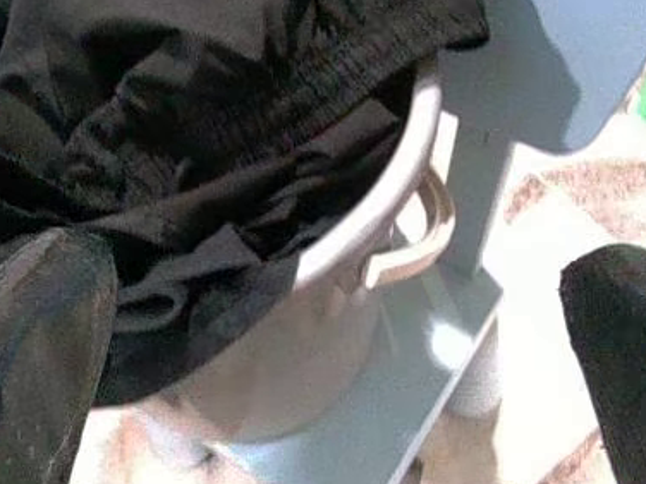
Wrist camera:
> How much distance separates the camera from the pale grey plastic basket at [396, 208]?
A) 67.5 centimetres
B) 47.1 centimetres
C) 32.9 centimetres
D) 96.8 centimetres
C
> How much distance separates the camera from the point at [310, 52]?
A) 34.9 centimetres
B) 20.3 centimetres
A
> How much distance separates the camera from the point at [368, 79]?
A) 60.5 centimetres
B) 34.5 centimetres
B
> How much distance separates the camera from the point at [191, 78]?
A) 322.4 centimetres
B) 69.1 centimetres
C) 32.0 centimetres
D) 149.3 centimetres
C
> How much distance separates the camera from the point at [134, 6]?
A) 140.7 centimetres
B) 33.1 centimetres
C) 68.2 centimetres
B
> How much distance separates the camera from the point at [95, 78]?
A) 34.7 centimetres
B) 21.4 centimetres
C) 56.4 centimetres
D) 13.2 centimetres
A
